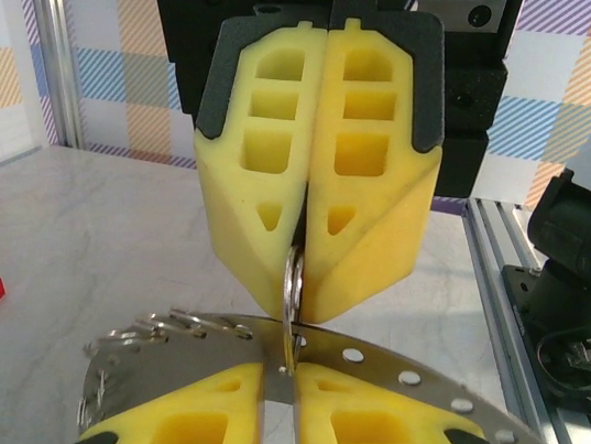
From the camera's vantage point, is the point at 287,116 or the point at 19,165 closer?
the point at 287,116

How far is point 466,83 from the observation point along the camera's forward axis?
129 mm

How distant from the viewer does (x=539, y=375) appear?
366 mm

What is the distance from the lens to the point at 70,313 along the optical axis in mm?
386

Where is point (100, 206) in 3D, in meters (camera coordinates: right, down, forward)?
(-0.264, -0.021, 0.573)

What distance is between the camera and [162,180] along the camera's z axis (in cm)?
66.7

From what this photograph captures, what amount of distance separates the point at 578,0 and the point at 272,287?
2.243ft

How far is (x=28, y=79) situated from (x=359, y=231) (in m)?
0.827

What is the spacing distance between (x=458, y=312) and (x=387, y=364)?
38.8 cm

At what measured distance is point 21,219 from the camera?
523 mm

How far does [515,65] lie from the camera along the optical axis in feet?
2.026

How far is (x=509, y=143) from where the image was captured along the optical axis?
665 millimetres

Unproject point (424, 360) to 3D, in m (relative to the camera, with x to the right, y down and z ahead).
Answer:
(0.111, 0.120, 0.378)

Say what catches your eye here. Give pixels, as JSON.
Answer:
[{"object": "keyring", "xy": [293, 278]}]

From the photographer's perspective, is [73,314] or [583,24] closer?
[73,314]

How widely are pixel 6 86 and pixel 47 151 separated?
11.9 cm

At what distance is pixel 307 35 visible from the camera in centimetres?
10.0

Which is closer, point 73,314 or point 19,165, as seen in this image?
point 73,314
